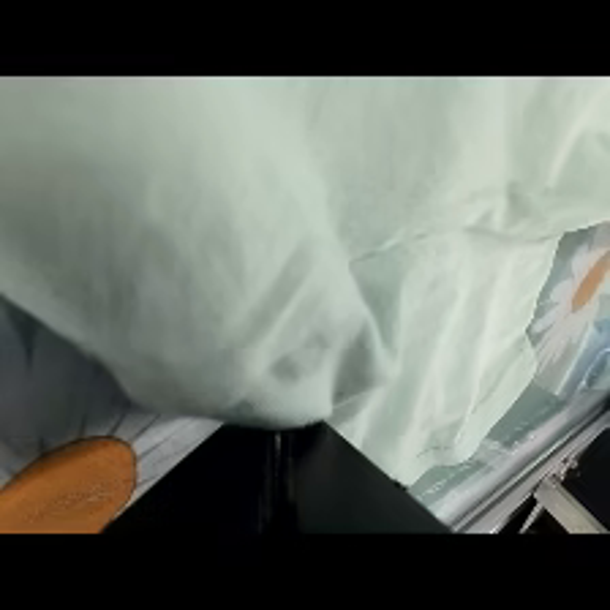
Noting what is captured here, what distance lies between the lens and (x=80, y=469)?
13.5 cm
